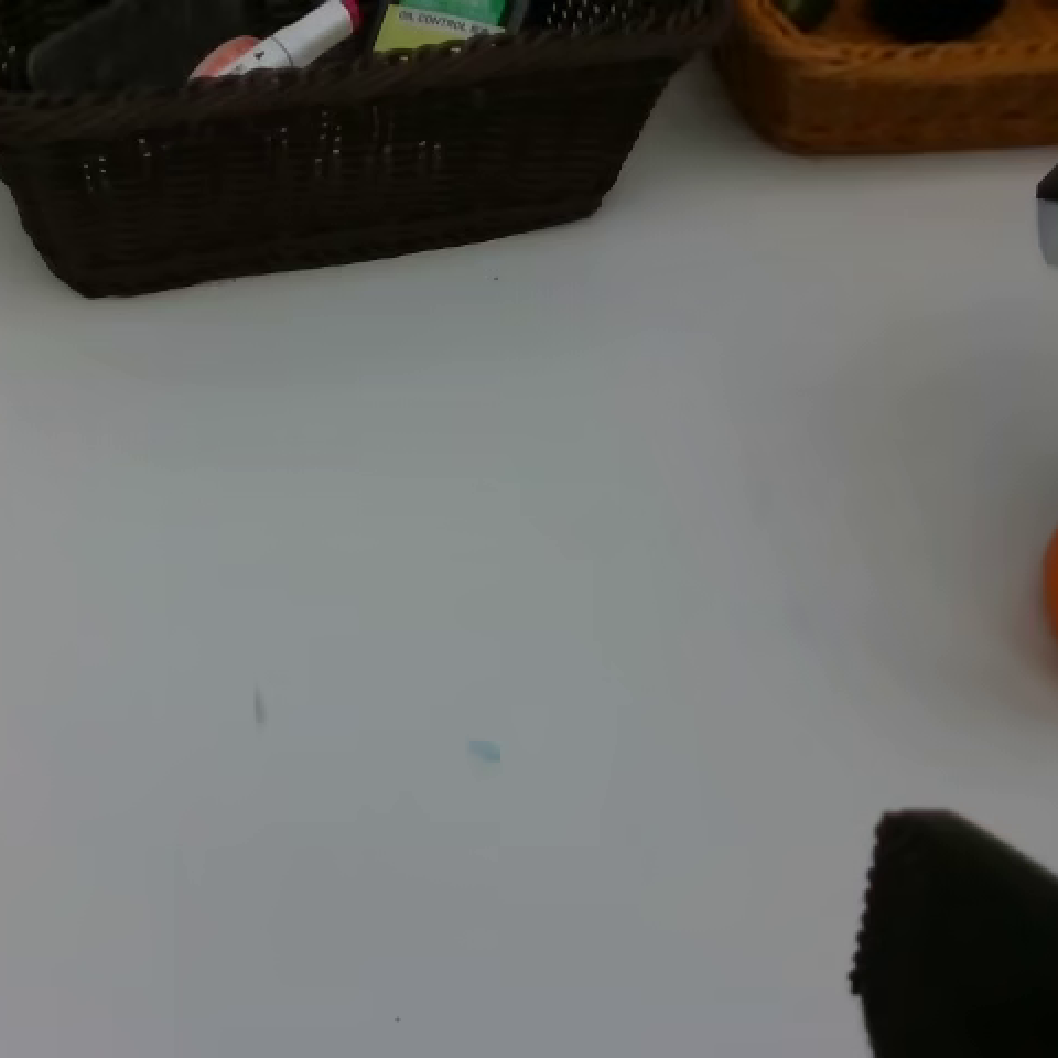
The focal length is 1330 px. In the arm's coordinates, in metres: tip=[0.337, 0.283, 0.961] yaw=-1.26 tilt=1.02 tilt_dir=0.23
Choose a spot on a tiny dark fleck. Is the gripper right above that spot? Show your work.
Tiny dark fleck: at (258, 708)
Going straight down, the gripper lands: below the picture
Offset right in the picture ~ -0.004 m
Offset up in the picture ~ 0.155 m
Picture right, in the arm's axes = (cos(yaw), sin(yaw)) = (cos(-1.26), sin(-1.26)) = (0.306, -0.952)
Picture up, in the arm's axes = (-sin(yaw), cos(yaw)) = (0.952, 0.306)
Move = offset right * picture right + offset up * picture up = -0.004 * (0.306, -0.952) + 0.155 * (0.952, 0.306) = (0.146, 0.051) m
Goal = tip + move = (0.337, 0.283) + (0.146, 0.051) = (0.483, 0.334) m
Distance to move = sqrt(0.146**2 + 0.051**2) = 0.155 m
Lined up (within 0.02 m)? 0.155 >= 0.02, so no
